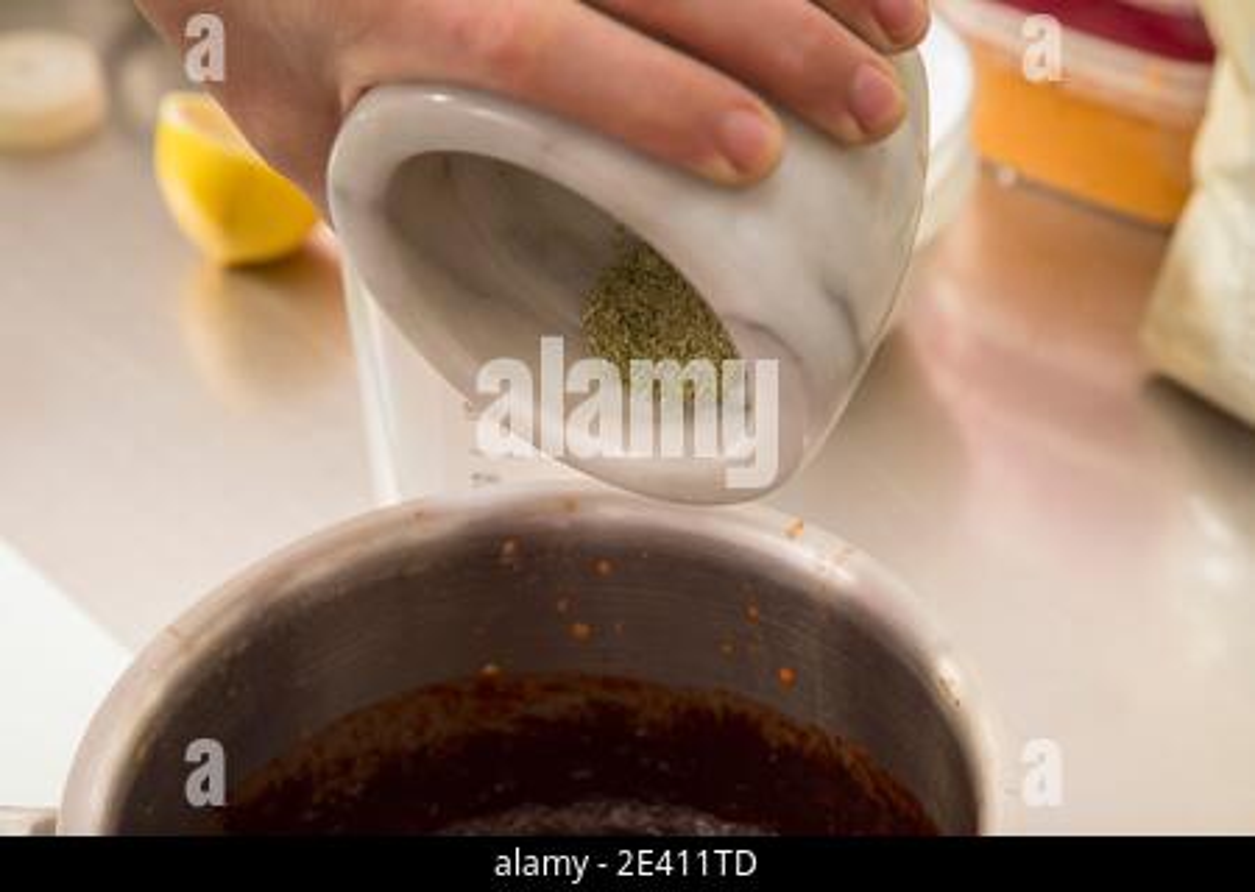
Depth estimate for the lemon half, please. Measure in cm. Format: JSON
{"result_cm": 92.0}
